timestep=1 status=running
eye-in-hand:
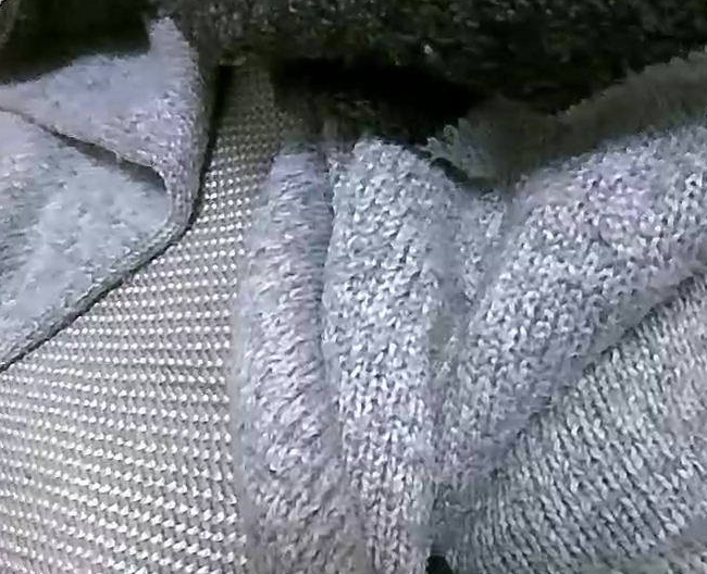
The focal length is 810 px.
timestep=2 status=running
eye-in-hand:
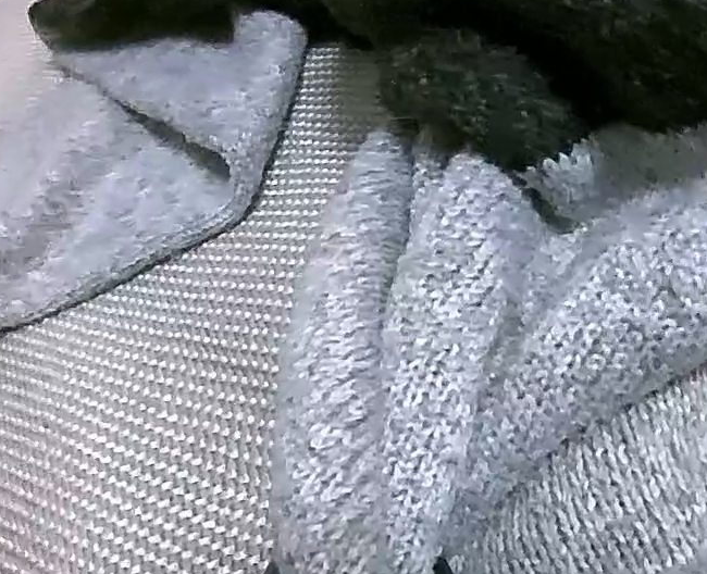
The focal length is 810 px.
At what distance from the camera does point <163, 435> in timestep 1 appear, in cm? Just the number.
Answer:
23.1
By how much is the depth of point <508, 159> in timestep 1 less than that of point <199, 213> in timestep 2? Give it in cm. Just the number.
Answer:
10.9
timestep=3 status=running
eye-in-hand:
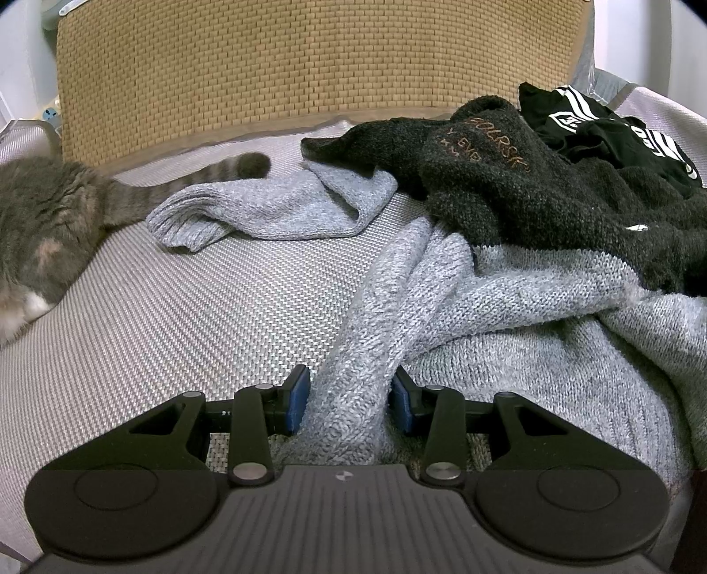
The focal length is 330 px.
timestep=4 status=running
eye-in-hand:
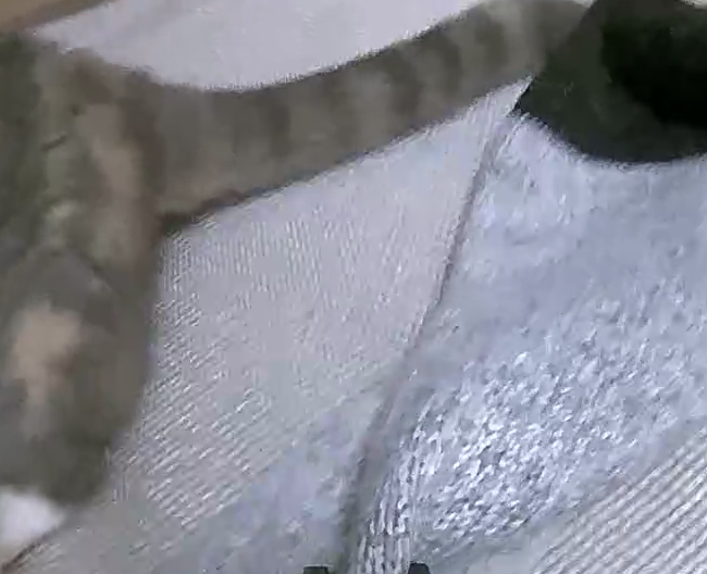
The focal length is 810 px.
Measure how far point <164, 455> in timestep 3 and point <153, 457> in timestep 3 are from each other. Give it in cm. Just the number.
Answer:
0.3
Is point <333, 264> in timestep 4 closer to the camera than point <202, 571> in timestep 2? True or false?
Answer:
False
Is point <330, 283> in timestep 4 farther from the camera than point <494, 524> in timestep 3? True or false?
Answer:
True
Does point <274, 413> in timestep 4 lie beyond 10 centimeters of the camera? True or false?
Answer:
True
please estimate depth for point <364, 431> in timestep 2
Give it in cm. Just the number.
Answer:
16.7
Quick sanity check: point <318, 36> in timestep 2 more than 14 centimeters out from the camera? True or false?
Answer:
True
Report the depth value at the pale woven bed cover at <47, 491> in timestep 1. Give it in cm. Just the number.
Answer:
23.5
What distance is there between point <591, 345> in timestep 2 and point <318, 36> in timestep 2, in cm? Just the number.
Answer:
21.3
